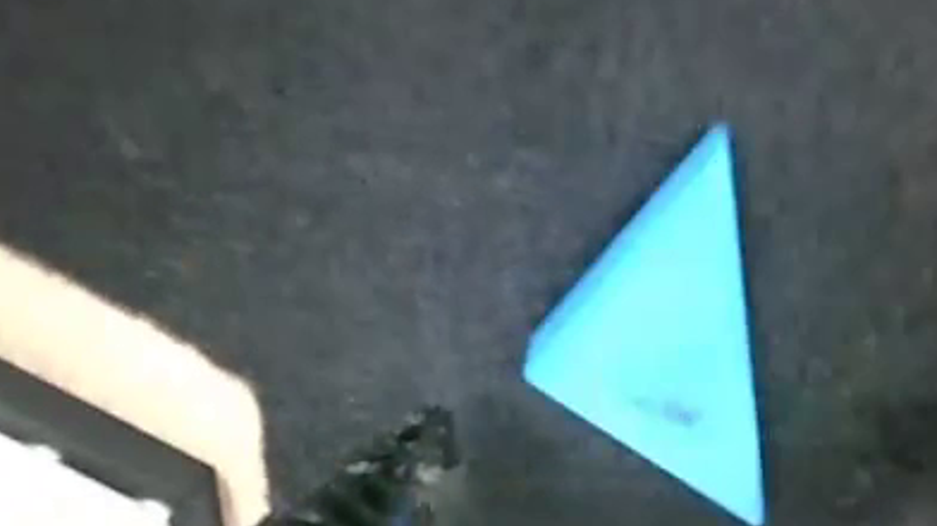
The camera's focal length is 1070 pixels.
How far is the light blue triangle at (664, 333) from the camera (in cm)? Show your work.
True span ≈ 2.5 cm
Edges: (526, 346), (750, 325)
Span in pixels = √((750 − 526)² + (346 − 325)²) = 225 px
Distance from the camera = focal length × true span ÷ span in pixels = 1070 × 2.5 ÷ 225 = 11.9 cm
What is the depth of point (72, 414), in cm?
13.9
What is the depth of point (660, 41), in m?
0.107
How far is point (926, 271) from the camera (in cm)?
11.5
